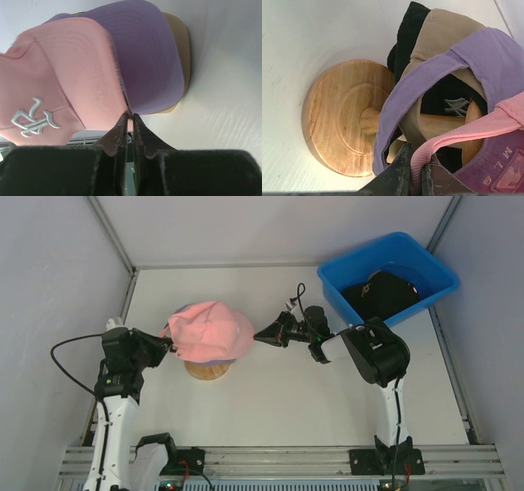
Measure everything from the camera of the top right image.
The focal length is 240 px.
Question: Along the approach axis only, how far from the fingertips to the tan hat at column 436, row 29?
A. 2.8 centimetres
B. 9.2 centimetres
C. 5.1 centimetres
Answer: B

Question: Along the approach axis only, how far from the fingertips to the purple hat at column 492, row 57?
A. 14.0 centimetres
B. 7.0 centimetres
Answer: B

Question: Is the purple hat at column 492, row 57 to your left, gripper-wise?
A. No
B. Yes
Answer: A

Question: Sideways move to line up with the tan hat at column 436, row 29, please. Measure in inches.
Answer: 0.6 inches to the right

